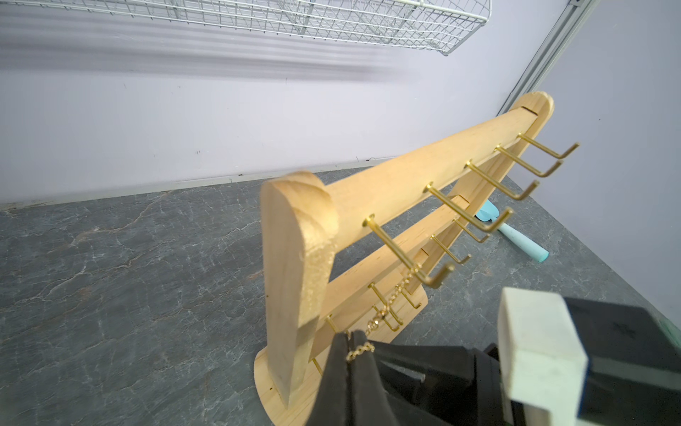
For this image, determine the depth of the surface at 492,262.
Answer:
453 millimeters
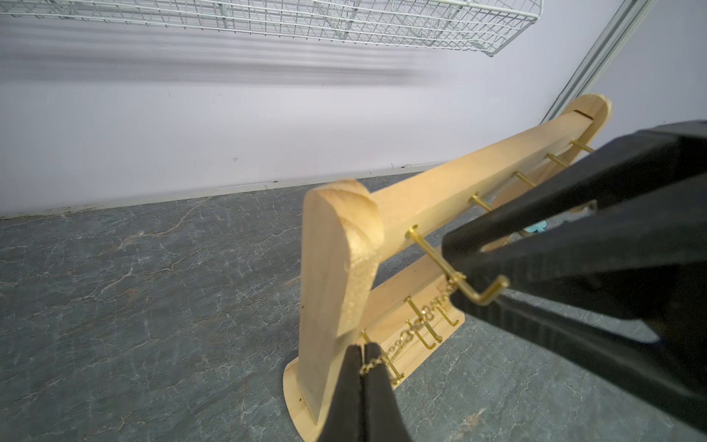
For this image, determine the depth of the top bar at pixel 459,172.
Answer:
106 millimeters
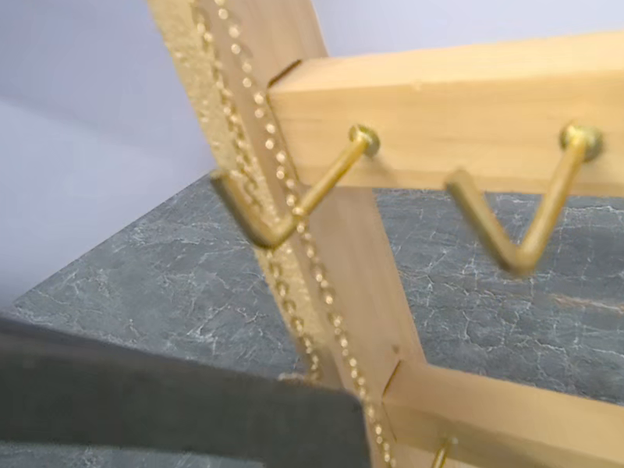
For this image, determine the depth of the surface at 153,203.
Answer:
607 millimeters
